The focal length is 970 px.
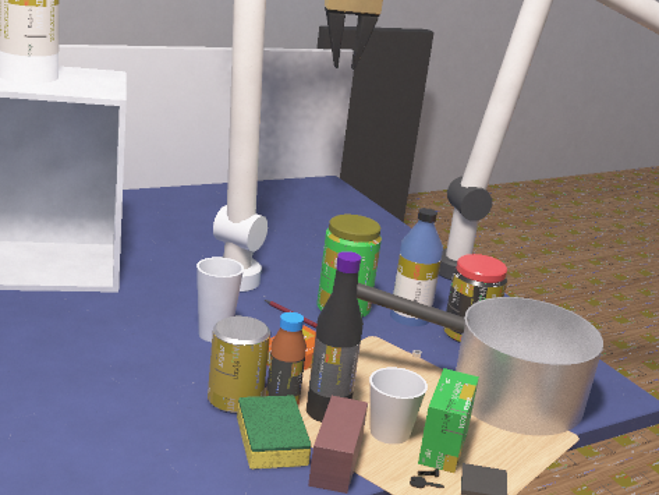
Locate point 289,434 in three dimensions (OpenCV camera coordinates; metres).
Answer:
(-0.049, 0.230, 1.208)

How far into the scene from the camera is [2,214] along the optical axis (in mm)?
1659

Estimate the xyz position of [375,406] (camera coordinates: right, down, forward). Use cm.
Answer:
(5.9, 20.5, 125.2)

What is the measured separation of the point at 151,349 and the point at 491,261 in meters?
0.541

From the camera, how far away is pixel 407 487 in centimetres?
118.7

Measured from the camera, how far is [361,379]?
1.408 m

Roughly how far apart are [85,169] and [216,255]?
0.266m

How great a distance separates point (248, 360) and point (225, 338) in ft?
0.138

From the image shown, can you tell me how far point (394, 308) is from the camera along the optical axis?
1.365m

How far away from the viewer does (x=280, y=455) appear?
118.7cm

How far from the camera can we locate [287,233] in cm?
187.9

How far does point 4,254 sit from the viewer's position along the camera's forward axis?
1634 millimetres

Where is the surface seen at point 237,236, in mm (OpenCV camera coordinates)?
(-147, -18, 1586)

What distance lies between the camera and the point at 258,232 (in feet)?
5.263

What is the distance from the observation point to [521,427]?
1317 millimetres

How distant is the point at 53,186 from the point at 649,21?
1.057m
